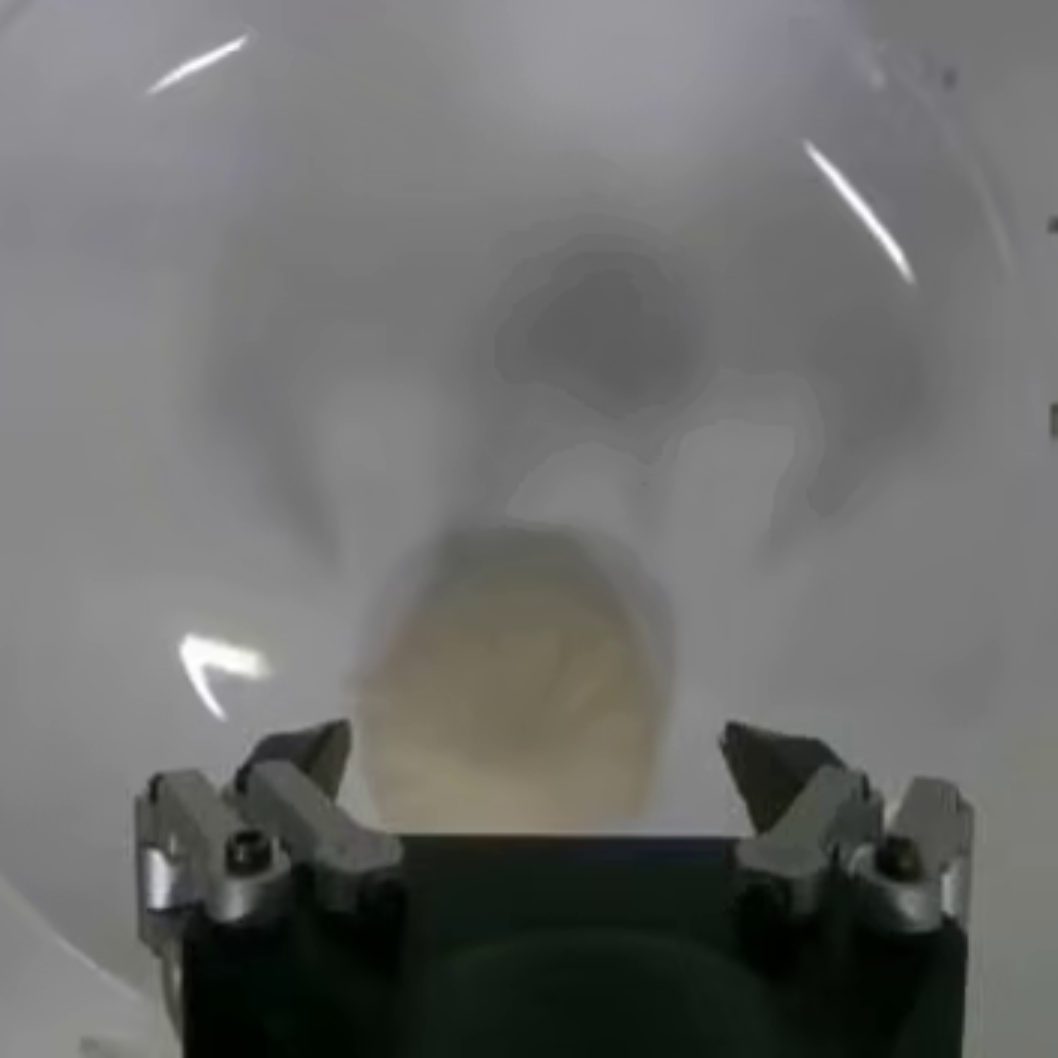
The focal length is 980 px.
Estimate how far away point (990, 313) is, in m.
0.284
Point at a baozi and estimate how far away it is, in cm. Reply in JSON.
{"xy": [514, 681], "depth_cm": 28.1}
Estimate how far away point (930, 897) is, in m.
0.144
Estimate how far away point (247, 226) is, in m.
0.267
